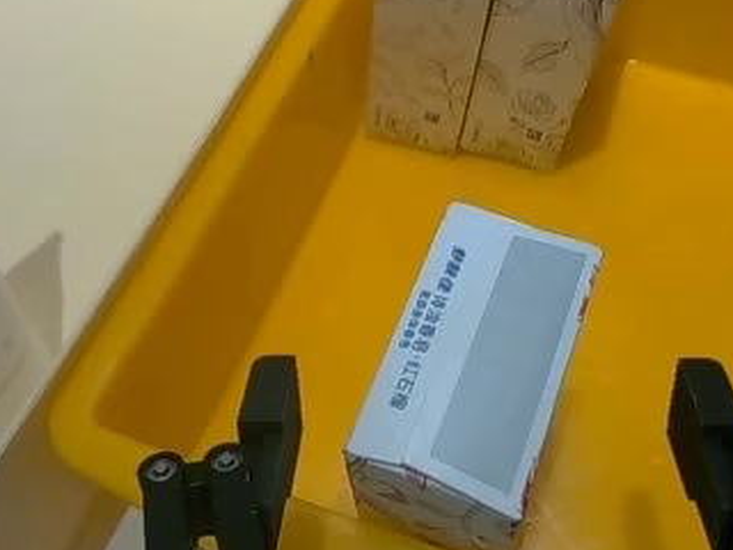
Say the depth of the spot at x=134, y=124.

0.354 m from the camera.

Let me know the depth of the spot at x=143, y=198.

Roughly 0.336 m.

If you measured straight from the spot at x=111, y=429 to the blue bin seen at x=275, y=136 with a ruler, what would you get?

I don't see a blue bin.

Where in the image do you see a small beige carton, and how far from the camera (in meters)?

x=479, y=342, 0.178 m

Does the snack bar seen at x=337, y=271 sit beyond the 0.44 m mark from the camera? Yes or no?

I can't answer that: there isn't a snack bar in the photo.

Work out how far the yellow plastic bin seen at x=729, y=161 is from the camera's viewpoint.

0.322 m.

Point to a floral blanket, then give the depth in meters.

I don't see a floral blanket.

